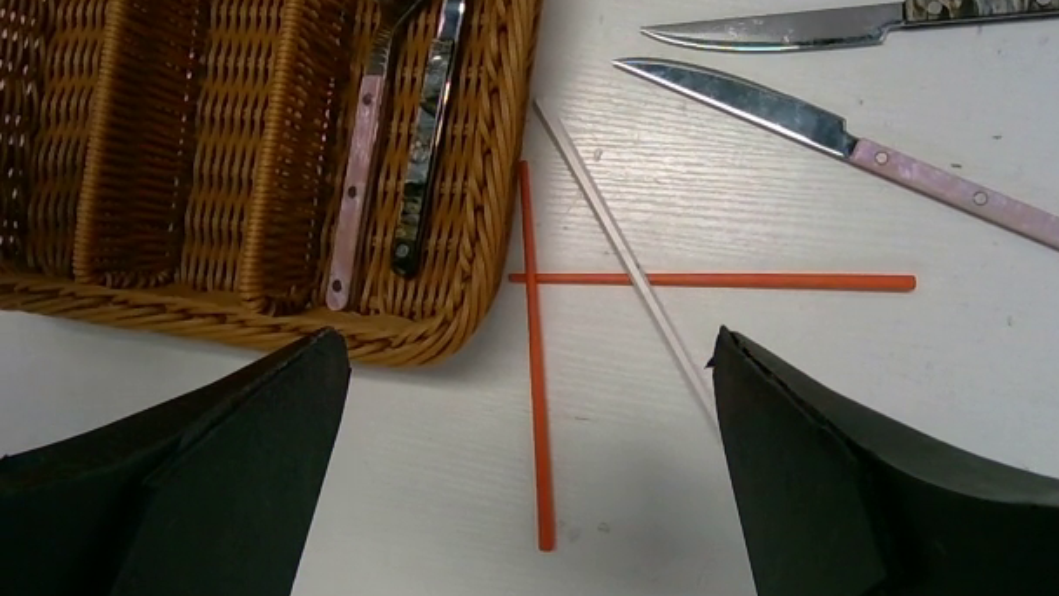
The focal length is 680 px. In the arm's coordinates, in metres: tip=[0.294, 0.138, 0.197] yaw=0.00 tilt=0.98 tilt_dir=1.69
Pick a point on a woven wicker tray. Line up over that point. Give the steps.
Woven wicker tray: at (187, 11)
Where the gripper would land: (607, 334)
Error right in the picture ≈ -0.213 m
Error up in the picture ≈ 0.162 m
Picture right, in the arm's axes = (cos(yaw), sin(yaw)) = (cos(0.00), sin(0.00)) = (1.000, 0.000)
Picture up, in the arm's axes = (-sin(yaw), cos(yaw)) = (0.000, 1.000)
Move = error right × picture right + error up × picture up = -0.213 × (1.000, 0.000) + 0.162 × (0.000, 1.000) = (-0.213, 0.162) m
Goal = tip + move = (0.294, 0.138) + (-0.213, 0.162) = (0.081, 0.300) m
Distance to move = √((-0.213)² + 0.162²) = 0.268 m
Lined up to begin with (within 0.02 m)? 0.268 ≥ 0.02, so no
